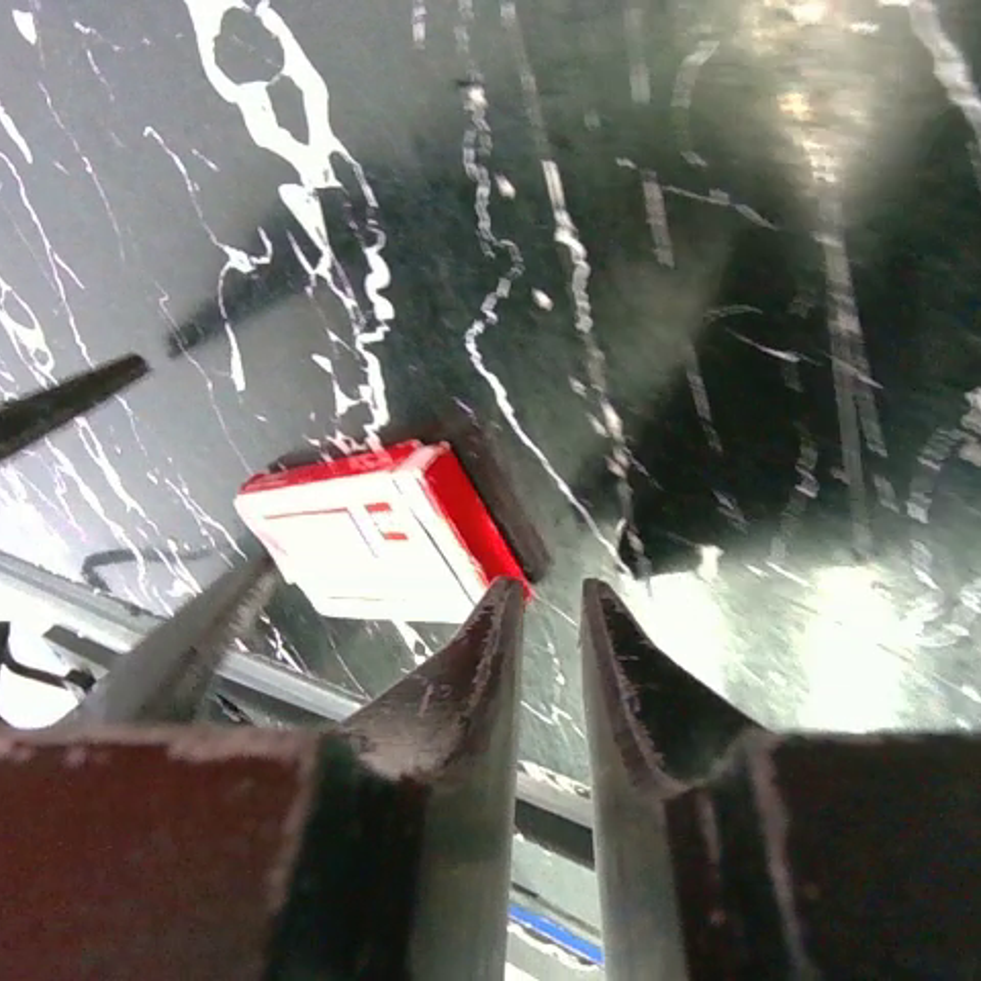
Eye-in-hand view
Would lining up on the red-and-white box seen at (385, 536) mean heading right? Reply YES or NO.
NO.
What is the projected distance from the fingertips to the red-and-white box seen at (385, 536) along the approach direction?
0.022 meters more.
